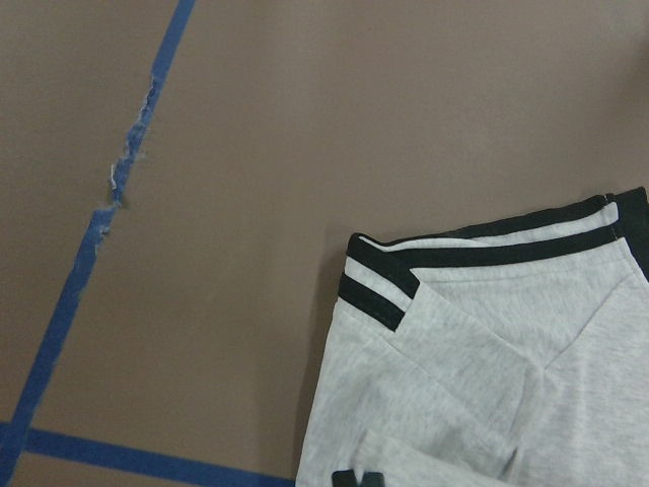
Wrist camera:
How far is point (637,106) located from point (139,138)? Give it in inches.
13.8in
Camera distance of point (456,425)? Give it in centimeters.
23.9cm
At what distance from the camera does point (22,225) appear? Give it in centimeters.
24.3cm
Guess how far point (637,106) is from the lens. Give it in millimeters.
349mm
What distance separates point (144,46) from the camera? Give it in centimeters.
29.0cm
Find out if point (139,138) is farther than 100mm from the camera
Yes
